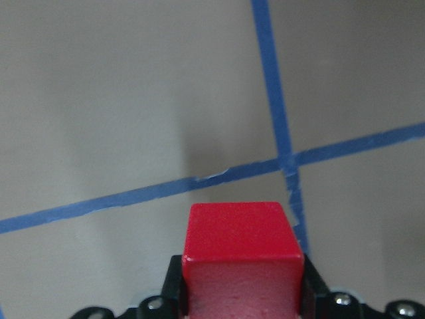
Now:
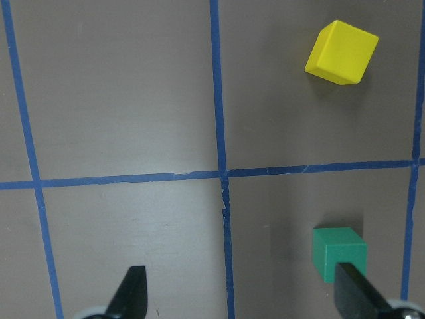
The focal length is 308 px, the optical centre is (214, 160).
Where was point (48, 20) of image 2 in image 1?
out of view
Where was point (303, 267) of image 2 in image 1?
out of view
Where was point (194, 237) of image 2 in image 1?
hidden
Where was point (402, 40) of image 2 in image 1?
out of view
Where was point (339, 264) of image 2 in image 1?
on the gripper
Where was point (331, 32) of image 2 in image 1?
out of view
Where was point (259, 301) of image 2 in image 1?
out of view
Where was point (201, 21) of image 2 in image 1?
out of view
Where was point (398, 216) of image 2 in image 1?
out of view
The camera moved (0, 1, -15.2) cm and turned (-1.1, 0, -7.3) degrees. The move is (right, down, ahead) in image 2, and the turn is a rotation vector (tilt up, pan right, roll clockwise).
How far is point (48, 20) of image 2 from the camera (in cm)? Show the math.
In image 1: out of view, so can't triangulate
Depth ≈ 35.2 cm
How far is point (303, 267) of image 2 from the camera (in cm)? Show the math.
In image 1: out of view, so can't triangulate
Depth ≈ 41.3 cm
